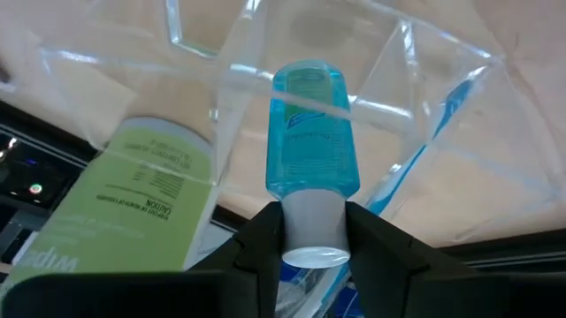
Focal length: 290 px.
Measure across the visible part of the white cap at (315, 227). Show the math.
Real size ~ 2.7 cm
Edge pixels: (315, 189), (316, 267)
Apparent size = sqrt((316 - 315)**2 + (267 - 189)**2) = 78 px
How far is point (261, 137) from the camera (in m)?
0.23
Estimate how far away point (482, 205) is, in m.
0.27
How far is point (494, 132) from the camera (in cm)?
19.3
